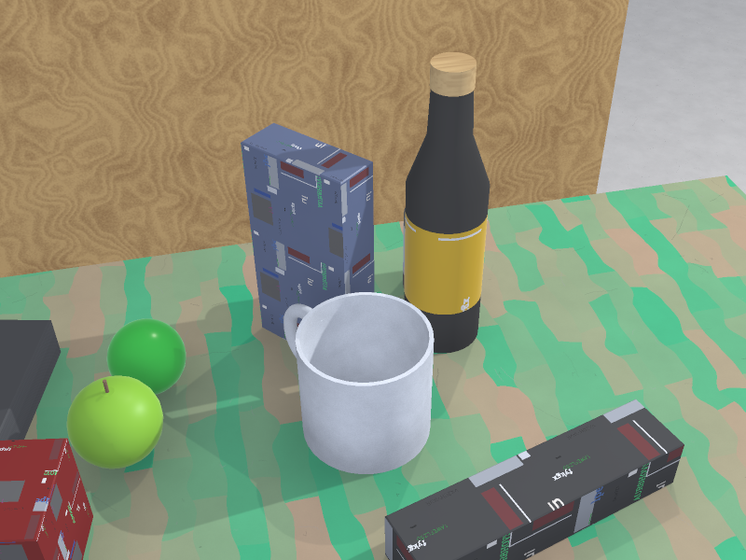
> Can you tell how far pixel 97,217 is from the camera?
(1) 56.5 centimeters
(2) 109.5 centimeters
(2) 109.5 centimeters
> Is the ball near 147,354 nearer to the camera than the box near 541,492, or the other way round?
(1) the ball
(2) the box
(2) the box
> Depth check: which is nearer the camera, the bottle near 448,209 or pixel 102,287?
(1) pixel 102,287
(2) the bottle near 448,209
(2) the bottle near 448,209
> How far back from the lens is the mug near 363,354?
(1) 67.1 centimeters
(2) 145.3 centimeters
(1) 67.1 centimeters
> Is pixel 517,476 more distant from the camera than 73 centimeters?
(1) Yes
(2) No
(2) No
> Please compare pixel 363,426 and pixel 608,147 and say which is nearer to the camera.
(1) pixel 608,147
(2) pixel 363,426
(2) pixel 363,426
